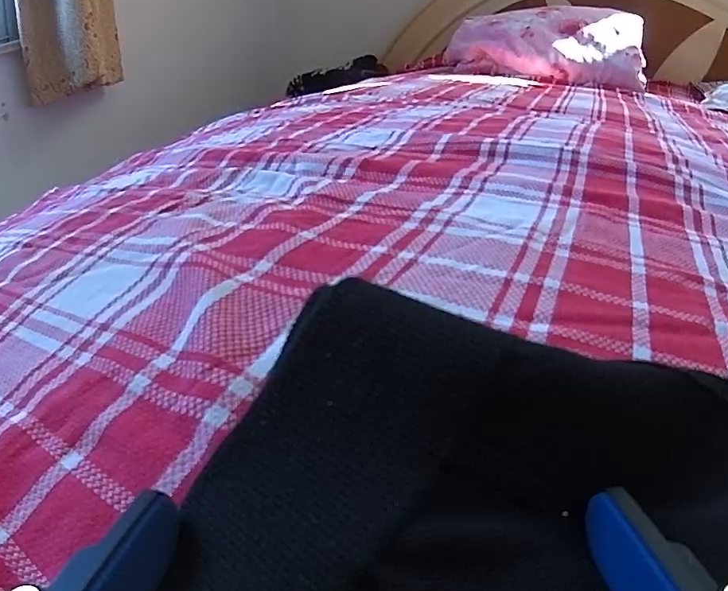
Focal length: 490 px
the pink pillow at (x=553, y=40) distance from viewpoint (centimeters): 110.7
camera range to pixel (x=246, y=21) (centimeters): 171.0
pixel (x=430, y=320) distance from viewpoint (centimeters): 12.0
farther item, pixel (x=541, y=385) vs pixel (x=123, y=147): pixel (x=123, y=147)
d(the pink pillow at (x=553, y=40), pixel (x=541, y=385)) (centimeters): 131.5
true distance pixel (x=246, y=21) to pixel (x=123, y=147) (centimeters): 78.9
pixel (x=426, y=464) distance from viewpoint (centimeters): 9.9
